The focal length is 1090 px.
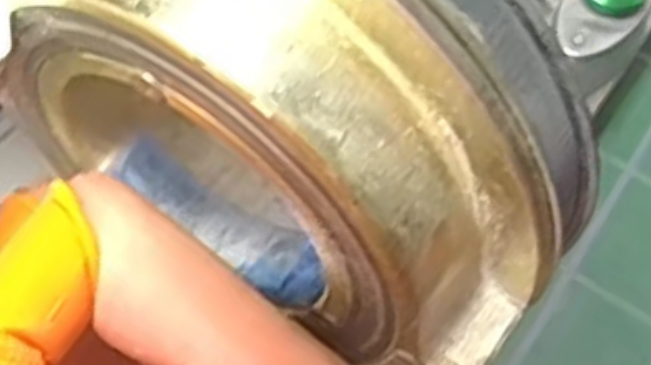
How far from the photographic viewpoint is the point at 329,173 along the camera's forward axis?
160mm

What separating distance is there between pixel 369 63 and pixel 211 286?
4.8cm

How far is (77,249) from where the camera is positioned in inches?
7.15

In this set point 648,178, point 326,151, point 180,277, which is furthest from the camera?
point 648,178

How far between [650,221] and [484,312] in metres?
0.19

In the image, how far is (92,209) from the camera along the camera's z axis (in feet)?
0.60

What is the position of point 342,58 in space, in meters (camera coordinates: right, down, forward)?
(0.003, -0.019, 0.163)

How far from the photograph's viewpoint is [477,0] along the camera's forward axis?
16.5 centimetres

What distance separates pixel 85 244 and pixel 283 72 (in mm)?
48

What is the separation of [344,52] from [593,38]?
0.20 m

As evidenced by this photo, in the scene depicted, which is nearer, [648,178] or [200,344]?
[200,344]

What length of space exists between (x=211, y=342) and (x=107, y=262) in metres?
0.02

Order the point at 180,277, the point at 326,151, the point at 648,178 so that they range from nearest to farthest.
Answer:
the point at 326,151 → the point at 180,277 → the point at 648,178

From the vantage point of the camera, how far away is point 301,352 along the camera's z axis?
0.605 ft

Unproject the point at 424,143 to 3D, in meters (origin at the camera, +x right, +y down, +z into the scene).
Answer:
(0.015, -0.006, 0.170)

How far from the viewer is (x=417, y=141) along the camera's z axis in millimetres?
169

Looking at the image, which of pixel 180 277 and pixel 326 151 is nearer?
pixel 326 151

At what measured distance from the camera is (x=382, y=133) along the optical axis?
0.16 m

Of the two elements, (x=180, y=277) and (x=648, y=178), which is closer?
(x=180, y=277)

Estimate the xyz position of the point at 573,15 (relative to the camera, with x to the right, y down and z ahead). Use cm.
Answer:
(8.1, -5.4, 35.2)

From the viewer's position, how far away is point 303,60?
6.33 inches

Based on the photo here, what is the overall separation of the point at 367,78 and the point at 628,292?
0.21 metres

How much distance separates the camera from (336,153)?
0.16 m
